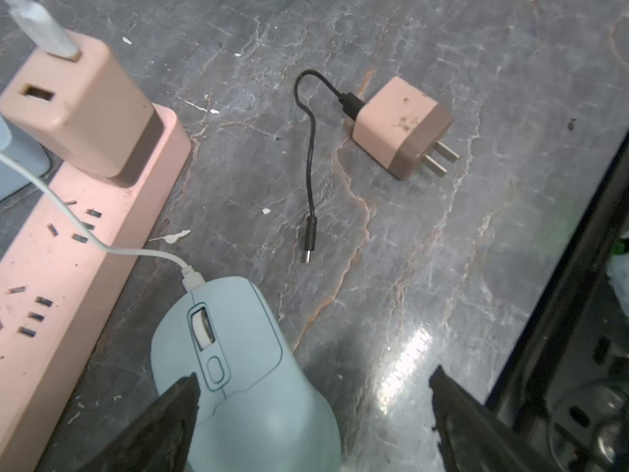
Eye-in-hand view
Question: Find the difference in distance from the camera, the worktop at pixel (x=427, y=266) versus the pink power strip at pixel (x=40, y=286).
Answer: 4.0 cm

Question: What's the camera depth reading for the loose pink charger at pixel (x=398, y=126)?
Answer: 15.3 cm

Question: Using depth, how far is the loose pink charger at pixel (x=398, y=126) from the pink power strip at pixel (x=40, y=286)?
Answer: 19.4 cm

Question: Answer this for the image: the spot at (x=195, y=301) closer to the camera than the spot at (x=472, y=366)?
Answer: yes

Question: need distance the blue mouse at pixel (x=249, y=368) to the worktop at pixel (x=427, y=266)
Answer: 11.3 cm

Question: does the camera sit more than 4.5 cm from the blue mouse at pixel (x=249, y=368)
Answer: yes

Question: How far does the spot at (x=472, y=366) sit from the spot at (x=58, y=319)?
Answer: 20.6 cm

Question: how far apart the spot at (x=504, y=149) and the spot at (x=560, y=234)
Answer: 6.3 cm

